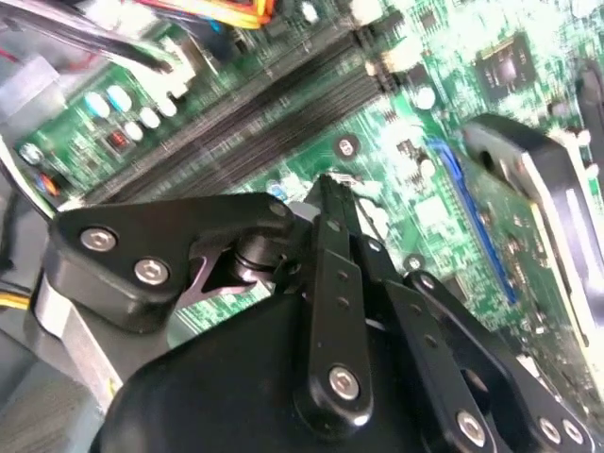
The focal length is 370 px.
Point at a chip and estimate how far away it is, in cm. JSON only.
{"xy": [504, 68], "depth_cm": 15.4}
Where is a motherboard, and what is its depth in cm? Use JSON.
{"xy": [360, 92], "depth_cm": 15.2}
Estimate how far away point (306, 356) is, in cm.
6.7
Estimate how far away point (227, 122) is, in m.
0.156
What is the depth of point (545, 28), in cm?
14.7
